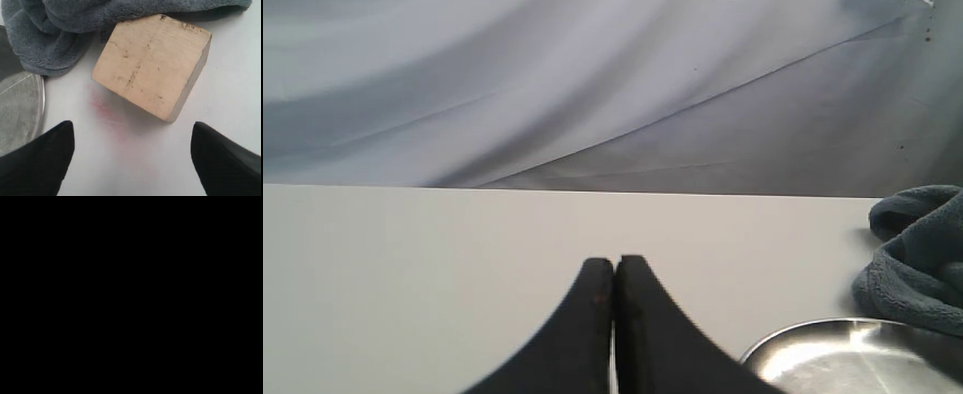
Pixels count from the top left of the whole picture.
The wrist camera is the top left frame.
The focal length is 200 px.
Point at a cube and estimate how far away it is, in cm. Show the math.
Pixel: (150, 65)
Opposite edges: (130, 101), (173, 18)
Apparent size = √((173 − 130)² + (101 − 18)²) = 93 px
Actual size ≈ 7.7 cm
Depth = focal length × actual size / apparent size = 200 × 7.7 / 93 = 16.6 cm
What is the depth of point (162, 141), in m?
0.24
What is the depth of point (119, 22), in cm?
18.3
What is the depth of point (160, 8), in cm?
17.0
